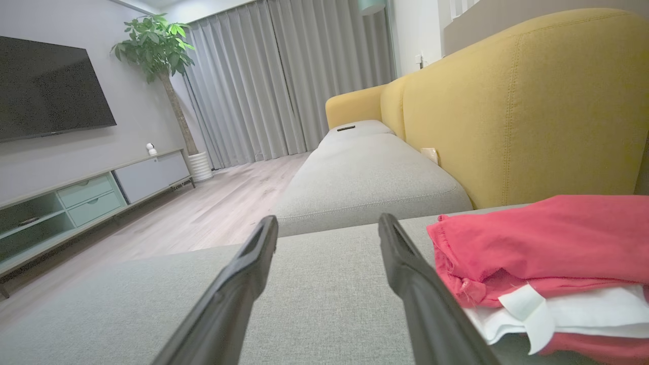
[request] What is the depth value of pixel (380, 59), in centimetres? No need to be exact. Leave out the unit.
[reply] 335
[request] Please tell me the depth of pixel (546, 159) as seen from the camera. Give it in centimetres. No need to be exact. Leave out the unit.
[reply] 49
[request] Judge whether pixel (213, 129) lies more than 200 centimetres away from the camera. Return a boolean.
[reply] True
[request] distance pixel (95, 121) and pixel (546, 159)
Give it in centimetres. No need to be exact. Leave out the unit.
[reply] 318
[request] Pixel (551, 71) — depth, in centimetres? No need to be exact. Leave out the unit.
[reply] 44
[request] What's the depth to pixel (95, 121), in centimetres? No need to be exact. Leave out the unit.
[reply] 224
